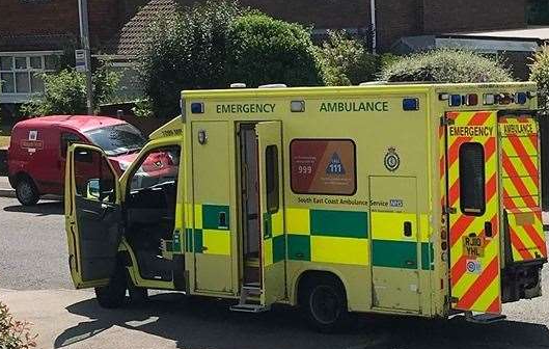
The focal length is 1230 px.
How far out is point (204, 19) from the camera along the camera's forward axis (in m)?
27.2

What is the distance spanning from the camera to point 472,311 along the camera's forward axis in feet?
37.2

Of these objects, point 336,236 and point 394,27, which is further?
point 394,27

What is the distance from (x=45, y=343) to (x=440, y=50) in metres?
16.9

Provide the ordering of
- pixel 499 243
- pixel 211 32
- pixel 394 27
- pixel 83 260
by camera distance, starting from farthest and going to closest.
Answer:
1. pixel 394 27
2. pixel 211 32
3. pixel 83 260
4. pixel 499 243

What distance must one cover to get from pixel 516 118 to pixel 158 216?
4362 mm

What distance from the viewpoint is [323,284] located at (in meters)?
12.3

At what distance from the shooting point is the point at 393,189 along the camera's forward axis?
38.0 ft

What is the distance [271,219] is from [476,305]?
2263mm

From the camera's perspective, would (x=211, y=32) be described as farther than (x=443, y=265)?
Yes

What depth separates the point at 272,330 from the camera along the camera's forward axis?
12638 mm

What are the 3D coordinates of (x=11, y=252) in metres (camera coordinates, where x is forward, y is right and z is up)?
(18.40, -3.93, -1.17)

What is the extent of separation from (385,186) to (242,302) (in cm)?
210

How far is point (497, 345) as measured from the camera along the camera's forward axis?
11730mm

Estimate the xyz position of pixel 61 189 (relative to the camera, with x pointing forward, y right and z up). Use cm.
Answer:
(2366, -409, -29)

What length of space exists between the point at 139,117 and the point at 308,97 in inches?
676

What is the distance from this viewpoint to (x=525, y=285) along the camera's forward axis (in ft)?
38.7

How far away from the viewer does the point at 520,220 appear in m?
11.7

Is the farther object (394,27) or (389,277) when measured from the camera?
(394,27)

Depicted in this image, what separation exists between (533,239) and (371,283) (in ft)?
5.29

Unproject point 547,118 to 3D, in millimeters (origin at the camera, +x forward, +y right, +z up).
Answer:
(21587, 4774, 971)

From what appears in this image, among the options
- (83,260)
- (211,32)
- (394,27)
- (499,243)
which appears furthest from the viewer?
(394,27)

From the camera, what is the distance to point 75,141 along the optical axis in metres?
23.0
